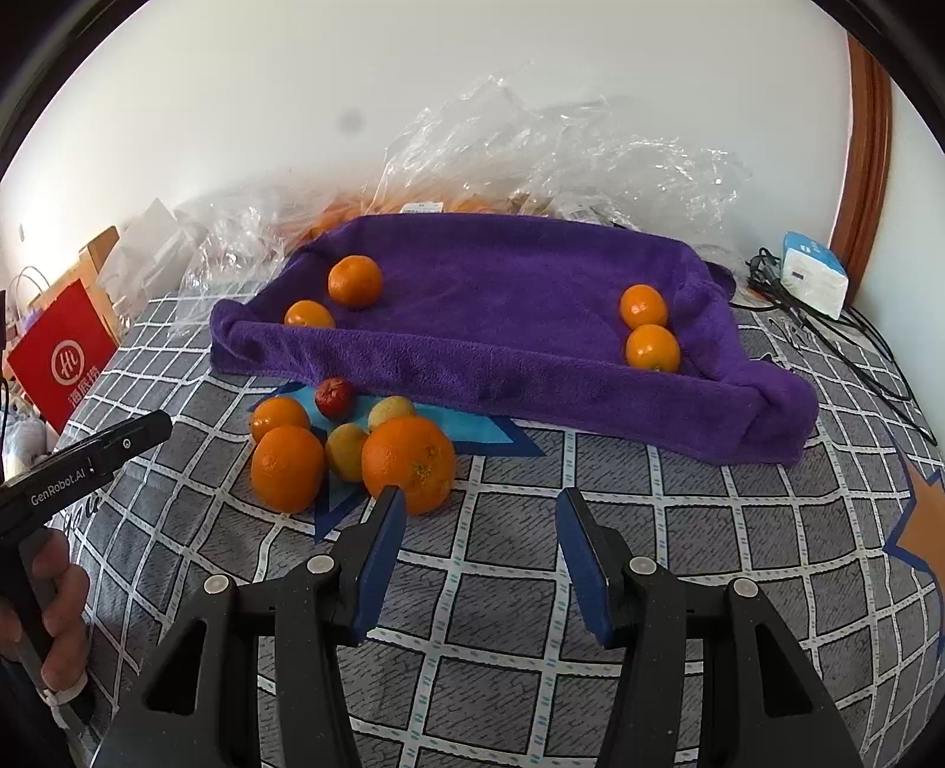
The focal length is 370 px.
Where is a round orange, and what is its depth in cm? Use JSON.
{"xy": [408, 452], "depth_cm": 13.7}
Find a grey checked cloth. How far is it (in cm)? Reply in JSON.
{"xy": [480, 665], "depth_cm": 10.4}
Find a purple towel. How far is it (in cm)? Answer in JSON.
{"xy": [494, 315], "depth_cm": 24.4}
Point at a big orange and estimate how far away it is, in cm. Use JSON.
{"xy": [355, 281], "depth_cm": 23.9}
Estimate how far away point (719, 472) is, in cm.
15.4
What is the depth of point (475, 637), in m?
0.112
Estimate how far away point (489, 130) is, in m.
0.334
